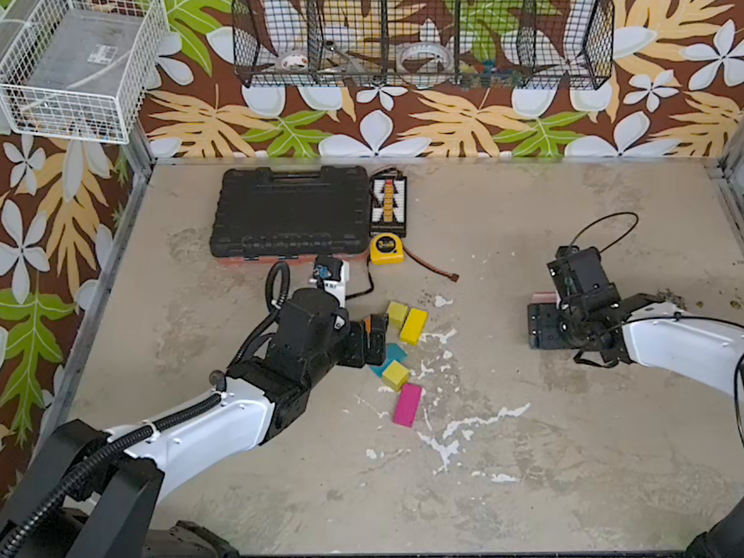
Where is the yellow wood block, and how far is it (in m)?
(411, 334), 0.976 m
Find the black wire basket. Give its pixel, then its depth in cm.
(342, 18), 100.7 cm
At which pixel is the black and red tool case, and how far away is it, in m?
(263, 214), 1.097 m
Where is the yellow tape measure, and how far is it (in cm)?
(386, 248), 106.8 cm
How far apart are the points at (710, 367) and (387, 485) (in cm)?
47.2
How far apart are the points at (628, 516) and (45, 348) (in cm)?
87.9
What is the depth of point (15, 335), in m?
0.859
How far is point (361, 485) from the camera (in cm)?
84.5
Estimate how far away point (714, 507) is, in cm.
82.6
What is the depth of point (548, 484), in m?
0.845
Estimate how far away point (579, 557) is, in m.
0.792
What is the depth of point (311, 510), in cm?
82.6
